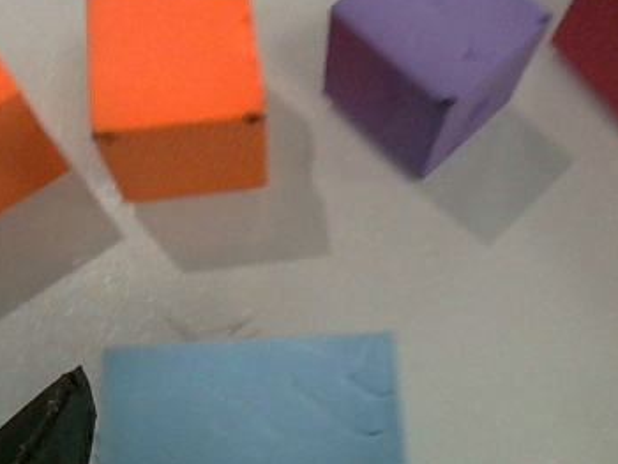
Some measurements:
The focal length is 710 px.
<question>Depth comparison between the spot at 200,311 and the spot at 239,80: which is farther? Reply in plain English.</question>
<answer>When the spot at 200,311 and the spot at 239,80 are compared by camera distance, the farther is the spot at 200,311.</answer>
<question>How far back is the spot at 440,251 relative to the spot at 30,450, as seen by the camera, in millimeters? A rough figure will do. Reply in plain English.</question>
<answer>Taking the spot at 30,450 as the reference, the spot at 440,251 is farther away by 200 millimeters.</answer>
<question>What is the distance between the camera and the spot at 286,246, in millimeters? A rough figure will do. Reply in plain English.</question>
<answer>The distance from the camera to the spot at 286,246 is 281 millimeters.</answer>
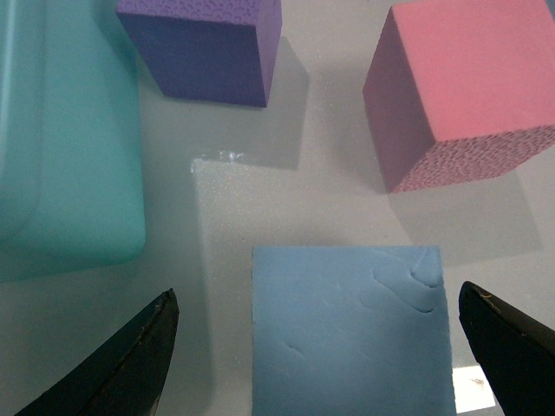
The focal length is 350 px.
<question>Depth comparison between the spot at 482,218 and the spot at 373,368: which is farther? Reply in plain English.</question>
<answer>When the spot at 482,218 and the spot at 373,368 are compared by camera distance, the farther is the spot at 482,218.</answer>
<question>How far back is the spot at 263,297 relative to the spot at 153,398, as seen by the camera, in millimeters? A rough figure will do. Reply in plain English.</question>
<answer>Taking the spot at 153,398 as the reference, the spot at 263,297 is farther away by 23 millimeters.</answer>
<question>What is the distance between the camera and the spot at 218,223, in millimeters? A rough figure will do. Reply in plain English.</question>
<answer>The distance from the camera to the spot at 218,223 is 181 millimeters.</answer>
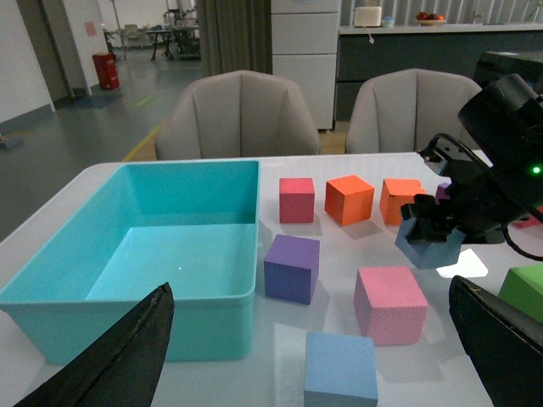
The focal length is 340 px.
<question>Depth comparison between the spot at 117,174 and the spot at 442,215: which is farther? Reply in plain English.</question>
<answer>When the spot at 117,174 and the spot at 442,215 are compared by camera distance, the farther is the spot at 117,174.</answer>
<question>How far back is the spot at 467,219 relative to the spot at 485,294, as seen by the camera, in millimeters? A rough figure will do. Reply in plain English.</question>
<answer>Taking the spot at 485,294 as the reference, the spot at 467,219 is farther away by 272 millimeters.</answer>
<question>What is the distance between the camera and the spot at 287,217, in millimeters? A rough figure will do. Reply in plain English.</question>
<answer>The distance from the camera to the spot at 287,217 is 585 millimeters.</answer>
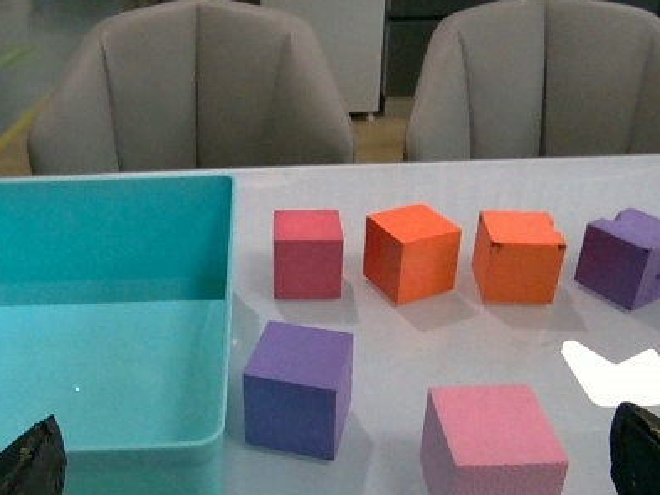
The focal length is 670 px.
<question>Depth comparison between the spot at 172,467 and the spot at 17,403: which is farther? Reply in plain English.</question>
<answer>When the spot at 172,467 and the spot at 17,403 are compared by camera distance, the farther is the spot at 17,403.</answer>
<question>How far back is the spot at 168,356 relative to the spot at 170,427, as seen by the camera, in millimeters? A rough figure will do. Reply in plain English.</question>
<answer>Taking the spot at 170,427 as the reference, the spot at 168,356 is farther away by 70 millimeters.</answer>
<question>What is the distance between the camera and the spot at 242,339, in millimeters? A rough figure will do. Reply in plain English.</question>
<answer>The distance from the camera to the spot at 242,339 is 540 millimeters.</answer>
